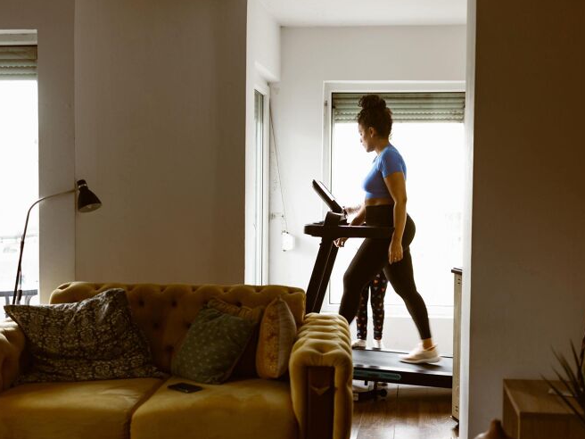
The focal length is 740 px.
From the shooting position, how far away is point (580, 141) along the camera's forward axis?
3362 mm

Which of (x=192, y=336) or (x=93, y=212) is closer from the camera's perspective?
(x=192, y=336)

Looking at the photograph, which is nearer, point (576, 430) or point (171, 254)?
point (576, 430)

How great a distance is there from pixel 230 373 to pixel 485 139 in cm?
157

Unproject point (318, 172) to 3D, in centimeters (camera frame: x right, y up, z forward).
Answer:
(20, 36, 573)

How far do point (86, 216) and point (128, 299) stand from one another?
103 centimetres

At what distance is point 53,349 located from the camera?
10.7 feet

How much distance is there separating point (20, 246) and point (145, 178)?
0.81m

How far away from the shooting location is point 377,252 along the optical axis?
15.1 feet

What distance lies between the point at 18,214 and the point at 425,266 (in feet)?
9.98

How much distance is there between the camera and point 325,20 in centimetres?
548

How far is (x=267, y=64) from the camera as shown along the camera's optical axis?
17.1 ft

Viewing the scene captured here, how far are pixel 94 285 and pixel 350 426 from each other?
1.52 metres

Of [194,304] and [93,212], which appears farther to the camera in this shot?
[93,212]

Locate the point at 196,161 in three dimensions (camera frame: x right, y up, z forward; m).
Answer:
(-0.57, 0.34, 4.38)

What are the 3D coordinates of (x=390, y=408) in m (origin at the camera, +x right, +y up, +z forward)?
(0.58, -1.12, 4.41)

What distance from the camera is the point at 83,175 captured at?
14.3 feet

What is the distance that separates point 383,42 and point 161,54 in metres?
1.95

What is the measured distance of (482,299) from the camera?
3454mm

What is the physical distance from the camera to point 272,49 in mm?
5383

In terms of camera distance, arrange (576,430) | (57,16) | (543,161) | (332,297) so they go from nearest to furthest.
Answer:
(576,430)
(543,161)
(57,16)
(332,297)

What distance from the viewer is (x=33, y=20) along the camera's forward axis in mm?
4279

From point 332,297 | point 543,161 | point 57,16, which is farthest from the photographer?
point 332,297
